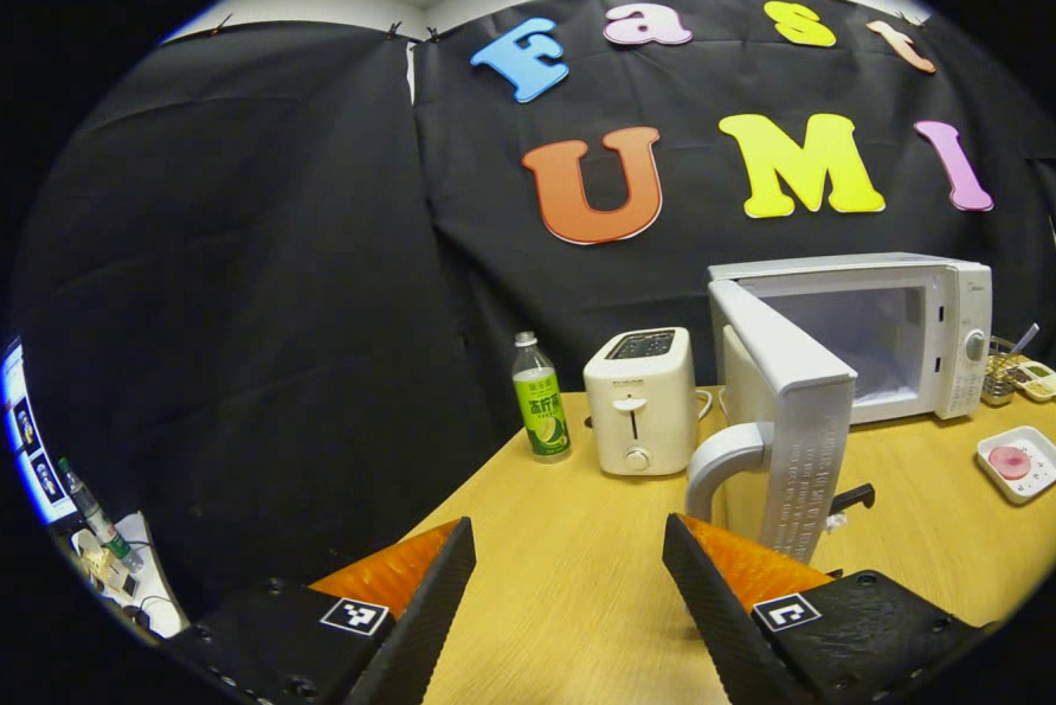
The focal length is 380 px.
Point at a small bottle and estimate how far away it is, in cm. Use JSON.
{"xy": [536, 384], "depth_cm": 48.7}
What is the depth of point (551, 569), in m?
0.308
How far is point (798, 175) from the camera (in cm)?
61.2
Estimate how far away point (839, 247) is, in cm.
62.9
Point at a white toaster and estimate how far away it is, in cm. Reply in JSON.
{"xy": [642, 382], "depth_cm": 40.0}
